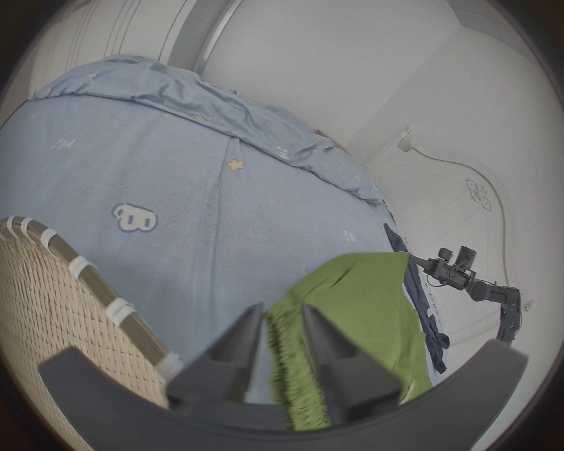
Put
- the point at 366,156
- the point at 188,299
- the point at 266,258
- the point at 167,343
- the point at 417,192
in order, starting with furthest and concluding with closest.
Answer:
the point at 366,156, the point at 417,192, the point at 266,258, the point at 188,299, the point at 167,343

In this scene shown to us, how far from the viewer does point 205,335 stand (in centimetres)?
10.4

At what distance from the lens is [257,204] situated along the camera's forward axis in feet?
0.781

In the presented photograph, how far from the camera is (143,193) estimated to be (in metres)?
0.138

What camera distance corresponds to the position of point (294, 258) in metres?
0.215

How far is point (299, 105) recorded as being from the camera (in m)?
1.114

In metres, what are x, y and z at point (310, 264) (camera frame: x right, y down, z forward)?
(0.045, 0.059, 0.228)

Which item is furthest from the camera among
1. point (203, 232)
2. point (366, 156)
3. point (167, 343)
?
point (366, 156)

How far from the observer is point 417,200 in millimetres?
774

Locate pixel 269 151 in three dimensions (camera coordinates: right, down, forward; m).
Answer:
(-0.032, -0.191, 0.367)

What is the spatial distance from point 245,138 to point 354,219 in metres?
0.384

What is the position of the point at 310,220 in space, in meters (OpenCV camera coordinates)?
(0.057, -0.011, 0.297)

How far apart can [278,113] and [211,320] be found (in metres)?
0.630

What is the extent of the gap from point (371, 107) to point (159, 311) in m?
1.914

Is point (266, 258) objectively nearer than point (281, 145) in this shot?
Yes

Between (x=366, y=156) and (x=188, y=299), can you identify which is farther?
(x=366, y=156)

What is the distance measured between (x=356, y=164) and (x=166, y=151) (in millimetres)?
764

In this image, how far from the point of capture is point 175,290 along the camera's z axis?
0.112m

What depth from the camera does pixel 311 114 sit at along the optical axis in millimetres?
1191

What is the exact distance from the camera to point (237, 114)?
32.7 cm

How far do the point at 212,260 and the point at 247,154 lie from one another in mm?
255

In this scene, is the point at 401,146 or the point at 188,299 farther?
the point at 401,146

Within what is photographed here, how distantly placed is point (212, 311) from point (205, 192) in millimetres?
148
